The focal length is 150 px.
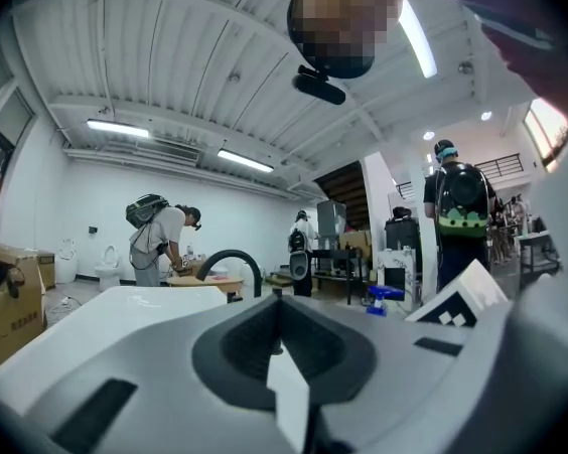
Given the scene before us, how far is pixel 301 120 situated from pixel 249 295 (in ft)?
10.35

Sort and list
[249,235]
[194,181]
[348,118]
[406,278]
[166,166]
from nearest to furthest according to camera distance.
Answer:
1. [406,278]
2. [348,118]
3. [166,166]
4. [194,181]
5. [249,235]

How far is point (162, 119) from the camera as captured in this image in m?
1.55

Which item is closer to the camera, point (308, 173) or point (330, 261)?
point (330, 261)

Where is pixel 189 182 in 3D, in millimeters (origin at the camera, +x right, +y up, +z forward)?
(-2206, 1029, 3118)

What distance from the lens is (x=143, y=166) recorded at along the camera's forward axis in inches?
95.58

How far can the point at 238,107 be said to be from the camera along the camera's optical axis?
1792mm

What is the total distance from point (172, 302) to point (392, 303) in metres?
2.24

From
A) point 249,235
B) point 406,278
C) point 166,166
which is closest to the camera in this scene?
point 406,278

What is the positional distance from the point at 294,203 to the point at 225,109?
3.69 metres

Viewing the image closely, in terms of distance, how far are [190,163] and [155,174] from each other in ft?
2.99

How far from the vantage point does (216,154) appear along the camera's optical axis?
2.76 m

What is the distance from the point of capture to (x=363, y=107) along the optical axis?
154.6cm

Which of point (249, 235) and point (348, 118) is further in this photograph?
point (249, 235)

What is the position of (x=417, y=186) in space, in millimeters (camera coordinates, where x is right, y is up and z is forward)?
(1984, 578, 1792)

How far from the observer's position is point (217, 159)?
3.08 meters

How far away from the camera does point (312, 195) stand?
4700 millimetres

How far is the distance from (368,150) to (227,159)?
2948 millimetres

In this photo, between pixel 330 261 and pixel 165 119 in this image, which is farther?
pixel 330 261

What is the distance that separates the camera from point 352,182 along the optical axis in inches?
138.94

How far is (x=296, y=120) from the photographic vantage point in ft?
6.91

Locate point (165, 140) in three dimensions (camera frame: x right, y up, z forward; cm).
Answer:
(-204.4, 148.6, 197.7)

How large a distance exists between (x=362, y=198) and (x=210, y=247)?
13.180 feet
